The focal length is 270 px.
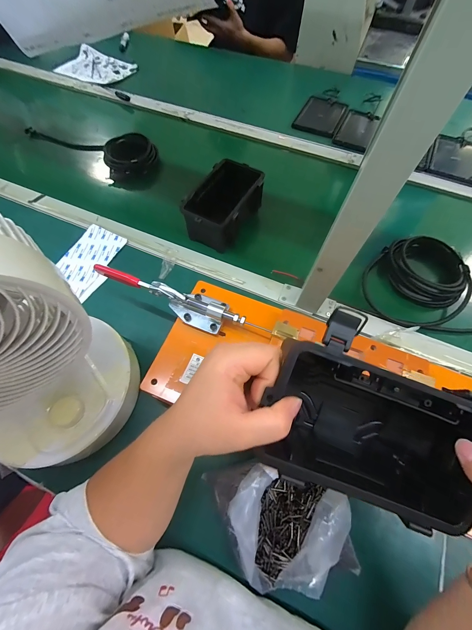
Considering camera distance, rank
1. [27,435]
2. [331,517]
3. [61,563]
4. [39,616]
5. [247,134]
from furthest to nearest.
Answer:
1. [247,134]
2. [27,435]
3. [331,517]
4. [61,563]
5. [39,616]

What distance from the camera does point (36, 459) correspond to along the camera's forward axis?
1.079ft

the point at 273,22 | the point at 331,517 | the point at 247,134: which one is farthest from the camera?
the point at 273,22

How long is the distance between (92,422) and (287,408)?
28.2cm

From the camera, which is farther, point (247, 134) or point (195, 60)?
point (195, 60)

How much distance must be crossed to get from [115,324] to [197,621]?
1.316 feet

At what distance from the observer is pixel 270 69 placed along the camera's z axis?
3.022ft

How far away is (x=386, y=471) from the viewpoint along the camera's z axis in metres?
0.280

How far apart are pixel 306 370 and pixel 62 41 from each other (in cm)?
47.9

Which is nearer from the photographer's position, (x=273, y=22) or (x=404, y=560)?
(x=404, y=560)

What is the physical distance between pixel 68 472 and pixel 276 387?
0.356 metres

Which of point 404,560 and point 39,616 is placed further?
point 404,560

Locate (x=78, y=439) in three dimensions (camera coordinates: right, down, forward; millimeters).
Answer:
(-200, 159, 343)

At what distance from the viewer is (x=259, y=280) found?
20.08 inches

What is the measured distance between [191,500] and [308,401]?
0.221 metres

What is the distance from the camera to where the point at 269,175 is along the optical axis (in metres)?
1.211

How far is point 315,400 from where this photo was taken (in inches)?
10.92

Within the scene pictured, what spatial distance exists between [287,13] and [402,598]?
67.63 inches

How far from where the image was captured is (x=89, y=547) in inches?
9.55

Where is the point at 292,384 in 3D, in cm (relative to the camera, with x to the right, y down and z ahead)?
(5.7, 7.1, 27.2)

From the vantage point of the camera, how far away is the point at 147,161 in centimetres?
66.3

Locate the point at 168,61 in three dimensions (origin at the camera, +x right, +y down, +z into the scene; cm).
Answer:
(-25.3, -94.6, 100.5)

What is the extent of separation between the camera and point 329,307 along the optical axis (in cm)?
48.6
